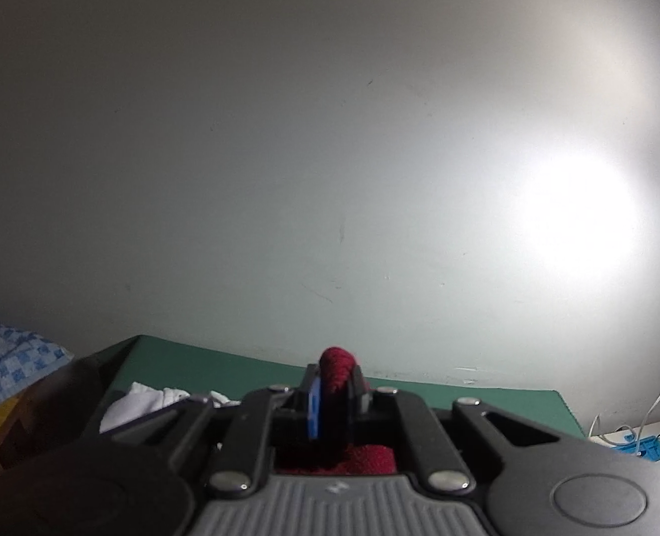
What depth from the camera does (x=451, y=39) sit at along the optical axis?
0.387 metres

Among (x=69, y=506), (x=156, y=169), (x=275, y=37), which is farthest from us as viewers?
(x=156, y=169)

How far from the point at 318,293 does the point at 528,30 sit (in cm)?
48.0

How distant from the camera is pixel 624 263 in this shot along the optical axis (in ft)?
1.727

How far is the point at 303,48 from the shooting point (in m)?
0.392

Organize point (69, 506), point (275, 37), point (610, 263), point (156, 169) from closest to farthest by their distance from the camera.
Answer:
point (69, 506) < point (275, 37) < point (156, 169) < point (610, 263)

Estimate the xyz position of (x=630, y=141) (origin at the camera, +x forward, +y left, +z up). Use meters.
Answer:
(0.433, -0.481, 0.211)

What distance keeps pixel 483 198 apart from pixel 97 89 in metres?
0.547

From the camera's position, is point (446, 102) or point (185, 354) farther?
point (185, 354)

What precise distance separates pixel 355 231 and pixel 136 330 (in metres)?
0.379

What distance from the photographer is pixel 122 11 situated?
0.347 meters

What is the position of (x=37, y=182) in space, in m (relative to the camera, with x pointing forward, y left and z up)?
(0.432, 0.448, 0.136)

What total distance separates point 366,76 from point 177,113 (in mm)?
238

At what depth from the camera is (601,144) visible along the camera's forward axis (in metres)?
0.439

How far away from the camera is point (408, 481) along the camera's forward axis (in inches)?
2.37

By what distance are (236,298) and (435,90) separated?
0.390 metres

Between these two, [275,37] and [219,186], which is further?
[219,186]

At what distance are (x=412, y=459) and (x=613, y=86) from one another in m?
0.621

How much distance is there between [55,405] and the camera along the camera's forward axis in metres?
0.597

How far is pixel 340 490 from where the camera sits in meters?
0.057

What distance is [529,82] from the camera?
0.407 metres

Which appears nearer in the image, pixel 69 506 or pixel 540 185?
pixel 69 506

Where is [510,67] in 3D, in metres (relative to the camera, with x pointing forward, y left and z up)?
(0.399, -0.234, 0.267)
